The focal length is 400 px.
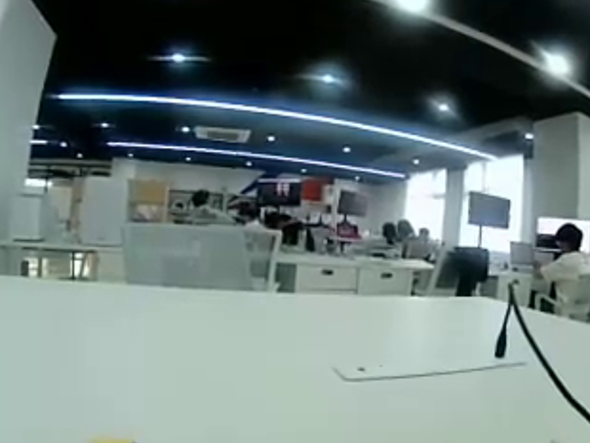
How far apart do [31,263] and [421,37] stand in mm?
4293

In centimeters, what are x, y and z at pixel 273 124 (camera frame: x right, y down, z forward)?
(-32.6, -140.8, 572.4)

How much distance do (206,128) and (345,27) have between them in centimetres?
285.3

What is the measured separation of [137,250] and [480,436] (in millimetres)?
1042

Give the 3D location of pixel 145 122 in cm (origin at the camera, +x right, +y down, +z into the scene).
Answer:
(-229.5, -154.2, 575.9)

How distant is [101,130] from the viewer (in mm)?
5665

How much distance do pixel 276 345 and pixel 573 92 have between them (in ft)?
16.226

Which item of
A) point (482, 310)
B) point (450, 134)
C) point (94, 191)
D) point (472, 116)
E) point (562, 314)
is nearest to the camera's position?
point (482, 310)

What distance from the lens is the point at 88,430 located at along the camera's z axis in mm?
265

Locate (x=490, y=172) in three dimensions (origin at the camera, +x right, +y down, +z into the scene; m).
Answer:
(3.384, -0.925, 6.428)

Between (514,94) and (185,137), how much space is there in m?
4.637

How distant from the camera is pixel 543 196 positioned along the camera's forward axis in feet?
14.047

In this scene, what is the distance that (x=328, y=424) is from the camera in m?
0.330

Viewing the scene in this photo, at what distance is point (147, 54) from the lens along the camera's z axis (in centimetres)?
425.5

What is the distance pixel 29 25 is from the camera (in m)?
2.358

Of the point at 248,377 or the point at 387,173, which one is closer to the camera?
the point at 248,377

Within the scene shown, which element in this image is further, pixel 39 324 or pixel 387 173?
pixel 387 173

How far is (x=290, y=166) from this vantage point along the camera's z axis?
6190 millimetres

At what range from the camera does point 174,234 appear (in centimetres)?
121.2

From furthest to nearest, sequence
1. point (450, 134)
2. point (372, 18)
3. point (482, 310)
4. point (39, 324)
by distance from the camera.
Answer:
point (450, 134) > point (372, 18) > point (482, 310) > point (39, 324)

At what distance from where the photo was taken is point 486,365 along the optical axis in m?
0.502

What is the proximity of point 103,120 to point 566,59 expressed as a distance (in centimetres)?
621.3
